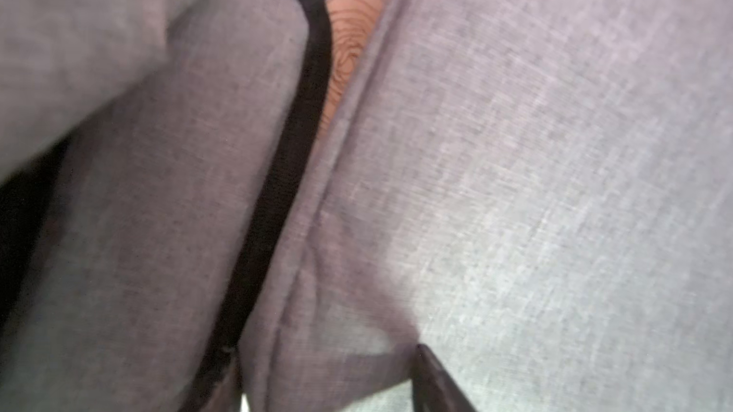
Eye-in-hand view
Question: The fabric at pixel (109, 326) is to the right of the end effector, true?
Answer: Nope.

